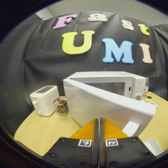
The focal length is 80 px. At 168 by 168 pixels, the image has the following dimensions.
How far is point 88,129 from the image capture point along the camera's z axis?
0.098 metres

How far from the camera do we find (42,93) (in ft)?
1.369

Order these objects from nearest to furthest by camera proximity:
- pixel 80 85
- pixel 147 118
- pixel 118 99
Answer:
1. pixel 147 118
2. pixel 118 99
3. pixel 80 85

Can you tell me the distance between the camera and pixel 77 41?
64.9cm

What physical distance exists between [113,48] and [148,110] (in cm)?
76.3

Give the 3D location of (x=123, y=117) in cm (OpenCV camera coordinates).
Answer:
(6.9, 7.1, 11.0)

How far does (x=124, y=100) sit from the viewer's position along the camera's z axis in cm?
11.7

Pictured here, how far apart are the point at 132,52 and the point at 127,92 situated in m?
0.602

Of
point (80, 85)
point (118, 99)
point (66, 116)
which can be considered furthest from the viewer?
point (66, 116)

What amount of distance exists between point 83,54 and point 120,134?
2.395 ft

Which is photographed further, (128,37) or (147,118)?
(128,37)

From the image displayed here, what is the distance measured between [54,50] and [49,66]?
0.659 feet

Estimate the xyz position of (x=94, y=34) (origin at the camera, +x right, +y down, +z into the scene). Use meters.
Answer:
(0.077, -0.596, 0.622)

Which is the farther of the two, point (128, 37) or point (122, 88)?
point (128, 37)

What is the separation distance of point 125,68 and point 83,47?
0.493 m

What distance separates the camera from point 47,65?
69.1 centimetres

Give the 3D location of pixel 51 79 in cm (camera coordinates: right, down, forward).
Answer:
(-34.9, -4.9, 72.9)

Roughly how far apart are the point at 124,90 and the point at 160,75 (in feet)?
2.939

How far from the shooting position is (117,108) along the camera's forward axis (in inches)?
4.67

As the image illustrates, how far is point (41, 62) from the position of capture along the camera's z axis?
68.3cm

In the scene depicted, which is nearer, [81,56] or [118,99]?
[118,99]

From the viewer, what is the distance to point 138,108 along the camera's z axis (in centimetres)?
8.6

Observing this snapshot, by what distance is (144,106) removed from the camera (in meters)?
0.085
